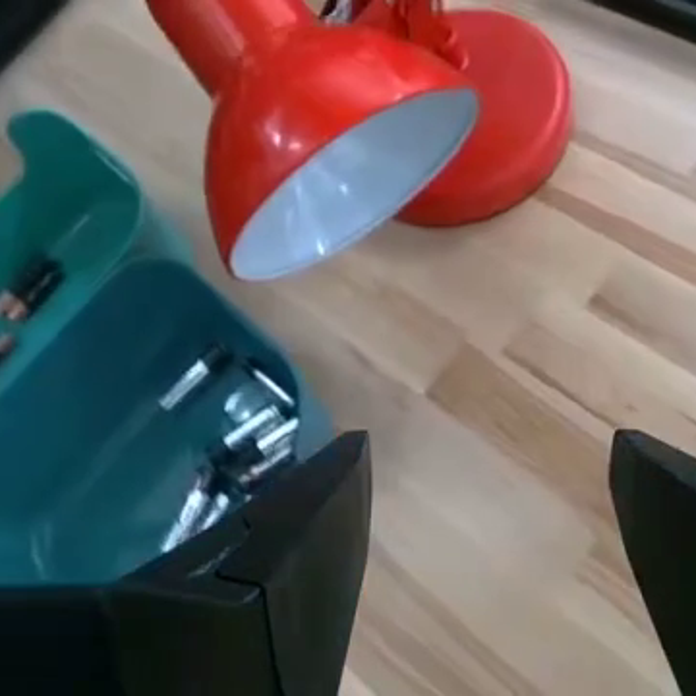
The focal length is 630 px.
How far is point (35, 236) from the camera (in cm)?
43.3
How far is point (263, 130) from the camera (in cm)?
20.9
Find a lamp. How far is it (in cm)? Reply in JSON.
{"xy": [345, 109], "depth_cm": 20.4}
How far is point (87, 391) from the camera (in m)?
0.350
